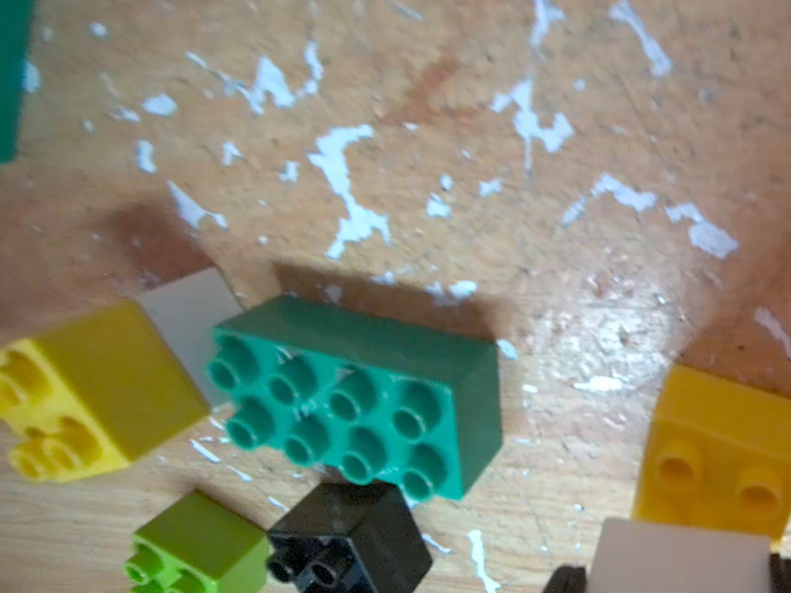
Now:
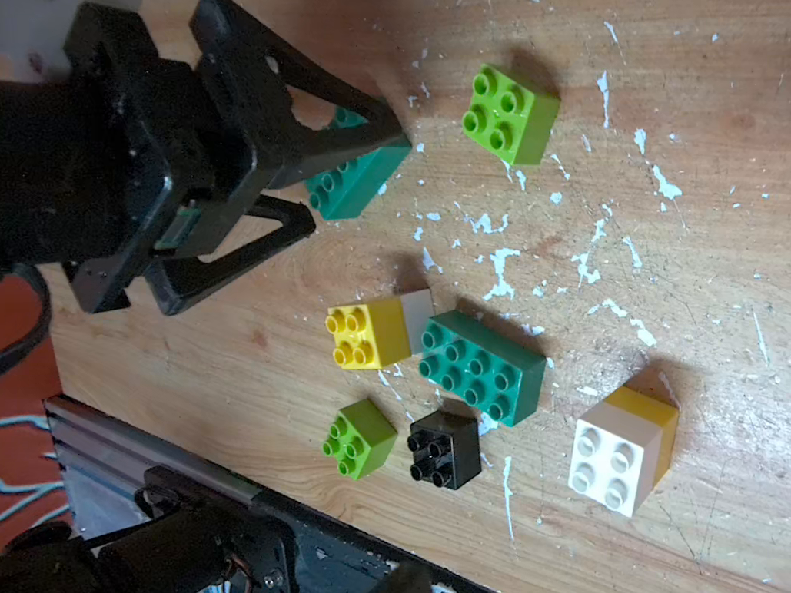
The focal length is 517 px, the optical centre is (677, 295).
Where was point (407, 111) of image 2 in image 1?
out of view
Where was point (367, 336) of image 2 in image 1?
[65, 407]
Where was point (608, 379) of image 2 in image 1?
[639, 350]
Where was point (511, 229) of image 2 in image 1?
[335, 77]
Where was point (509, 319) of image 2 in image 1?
[396, 284]
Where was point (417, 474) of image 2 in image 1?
out of view
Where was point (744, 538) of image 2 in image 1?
out of view
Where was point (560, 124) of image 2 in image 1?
out of view
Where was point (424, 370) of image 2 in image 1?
[242, 437]
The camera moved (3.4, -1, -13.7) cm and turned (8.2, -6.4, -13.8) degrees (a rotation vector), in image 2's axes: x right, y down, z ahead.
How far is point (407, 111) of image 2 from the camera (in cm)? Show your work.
Same point in image 1: out of view, so can't triangulate
Depth by eye ≈ 27.5 cm
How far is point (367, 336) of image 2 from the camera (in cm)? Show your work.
Same point in image 1: (65, 407)
Lens distortion: small
Without the rotation = (65, 407) rotated by (-8.2, 6.4, 13.8) degrees = (162, 338)
Parallax in x = 162 - 367 = -205 px
Pixels from centre = 162 - 677 = -515 px
Depth = (focal length · move right - pixels from centre · move ahead) / parallax = (517 · 3.4 - (-515) · (-13.7)) / (-205) = (1757.8 - 7055.5) / (-205) = -5297.7 / (-205) = 25.8 cm
